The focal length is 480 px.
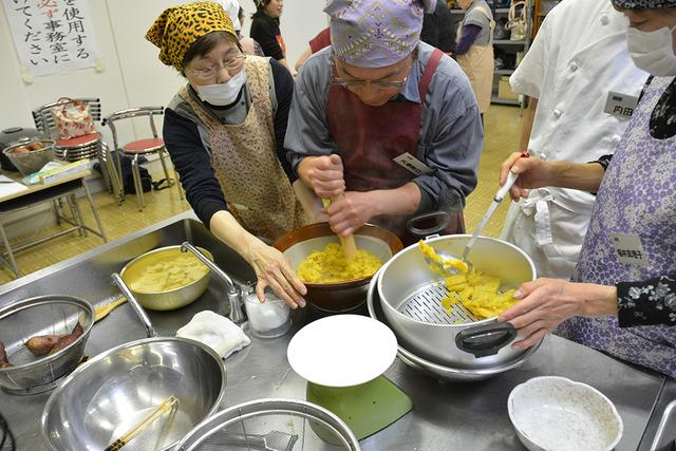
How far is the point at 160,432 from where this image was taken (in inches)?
42.1

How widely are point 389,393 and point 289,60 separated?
6.33 metres

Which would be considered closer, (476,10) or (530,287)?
(530,287)

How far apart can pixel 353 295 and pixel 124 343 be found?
0.60 m

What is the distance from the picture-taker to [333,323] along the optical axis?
41.4 inches

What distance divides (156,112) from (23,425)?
3.98 metres

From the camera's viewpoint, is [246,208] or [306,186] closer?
[306,186]

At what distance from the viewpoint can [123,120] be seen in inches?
198

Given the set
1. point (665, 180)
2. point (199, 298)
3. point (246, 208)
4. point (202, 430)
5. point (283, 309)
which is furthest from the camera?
point (246, 208)

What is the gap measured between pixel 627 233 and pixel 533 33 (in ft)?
20.9

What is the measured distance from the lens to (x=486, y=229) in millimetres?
3535

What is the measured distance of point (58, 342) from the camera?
1.29m

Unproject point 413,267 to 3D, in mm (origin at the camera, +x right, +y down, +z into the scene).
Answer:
(199, 111, 1267)

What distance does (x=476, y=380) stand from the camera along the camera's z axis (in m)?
1.01

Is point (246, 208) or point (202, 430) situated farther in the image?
point (246, 208)

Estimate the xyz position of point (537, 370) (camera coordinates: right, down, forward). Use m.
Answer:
(0.45, 0.32, 1.08)

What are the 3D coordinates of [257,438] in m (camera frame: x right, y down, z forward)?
(-0.16, 0.42, 0.94)

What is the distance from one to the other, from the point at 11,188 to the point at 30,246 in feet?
2.75

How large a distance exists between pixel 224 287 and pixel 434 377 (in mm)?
784

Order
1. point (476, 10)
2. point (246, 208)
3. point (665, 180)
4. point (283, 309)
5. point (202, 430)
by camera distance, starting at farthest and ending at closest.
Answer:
point (476, 10) → point (246, 208) → point (283, 309) → point (665, 180) → point (202, 430)

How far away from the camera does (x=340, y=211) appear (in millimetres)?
1359

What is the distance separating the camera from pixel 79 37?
456cm

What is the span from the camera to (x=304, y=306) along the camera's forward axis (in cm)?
134
